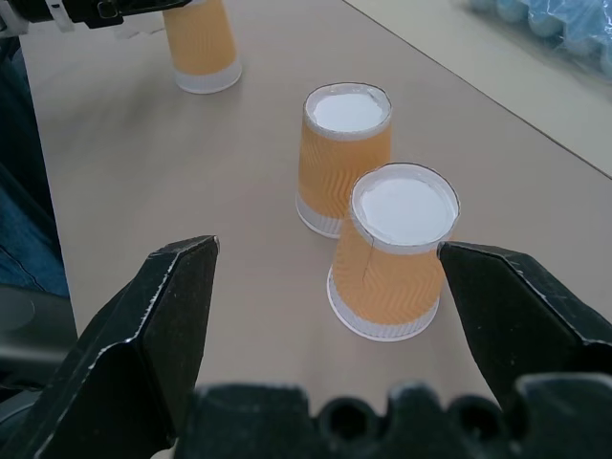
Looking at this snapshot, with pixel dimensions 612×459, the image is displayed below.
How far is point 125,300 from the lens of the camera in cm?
6.3

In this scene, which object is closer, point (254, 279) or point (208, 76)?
point (254, 279)

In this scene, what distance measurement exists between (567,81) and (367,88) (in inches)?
10.97

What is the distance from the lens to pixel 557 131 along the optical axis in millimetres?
329

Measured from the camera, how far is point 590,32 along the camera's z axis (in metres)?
0.356

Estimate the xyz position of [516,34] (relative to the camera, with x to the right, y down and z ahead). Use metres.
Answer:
(0.254, -0.227, 0.437)

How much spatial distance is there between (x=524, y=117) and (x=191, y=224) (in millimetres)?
310

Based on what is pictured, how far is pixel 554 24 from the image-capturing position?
0.383 metres

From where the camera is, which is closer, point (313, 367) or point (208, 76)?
point (313, 367)

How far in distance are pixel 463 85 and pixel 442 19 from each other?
0.154 m

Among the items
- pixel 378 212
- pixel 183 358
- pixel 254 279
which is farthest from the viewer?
pixel 254 279

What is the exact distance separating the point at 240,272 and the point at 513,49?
1.317 ft

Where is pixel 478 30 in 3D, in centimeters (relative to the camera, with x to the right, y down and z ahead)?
(21.6, -24.1, 45.3)

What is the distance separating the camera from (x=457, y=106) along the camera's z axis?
359mm

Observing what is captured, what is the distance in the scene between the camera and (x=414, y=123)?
1.126ft

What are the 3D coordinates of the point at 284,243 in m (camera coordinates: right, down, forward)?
(-0.011, 0.010, 0.263)

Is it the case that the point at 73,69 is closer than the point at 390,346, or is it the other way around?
the point at 390,346

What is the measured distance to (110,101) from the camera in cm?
38.0

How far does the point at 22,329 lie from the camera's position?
1.167 ft

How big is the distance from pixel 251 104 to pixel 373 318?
0.820 feet

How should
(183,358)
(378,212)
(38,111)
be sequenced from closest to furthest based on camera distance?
1. (183,358)
2. (378,212)
3. (38,111)

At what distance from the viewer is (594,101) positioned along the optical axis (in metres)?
0.354
